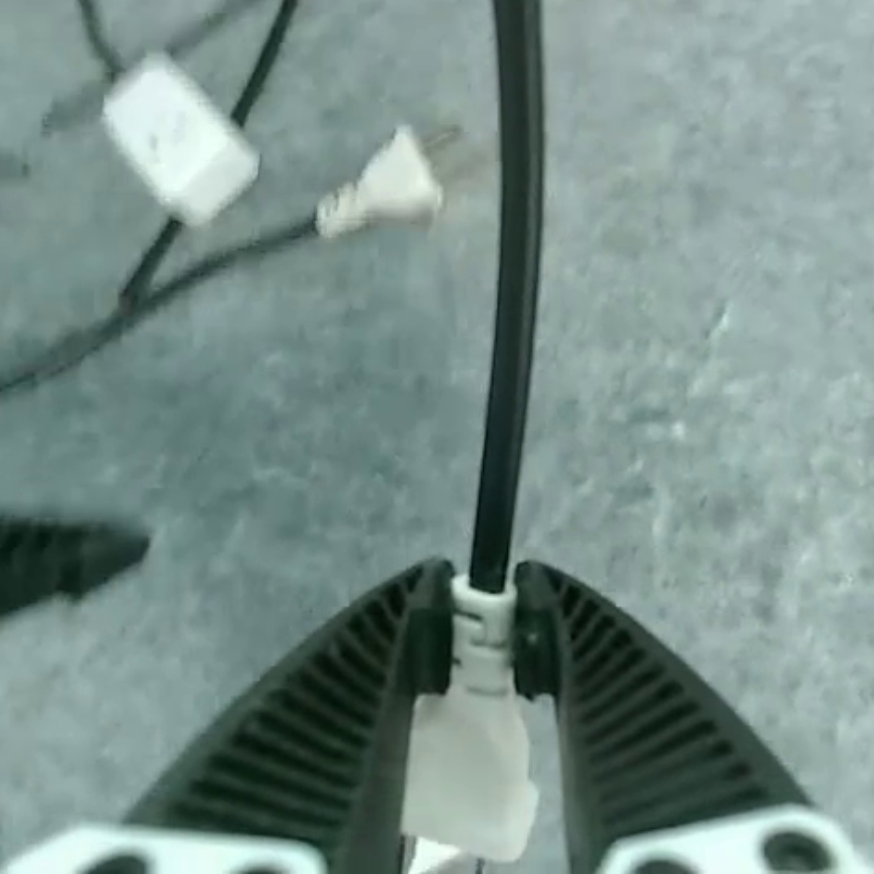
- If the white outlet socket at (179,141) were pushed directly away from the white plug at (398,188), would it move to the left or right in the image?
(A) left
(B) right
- A
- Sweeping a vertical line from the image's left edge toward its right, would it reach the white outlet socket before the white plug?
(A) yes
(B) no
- A
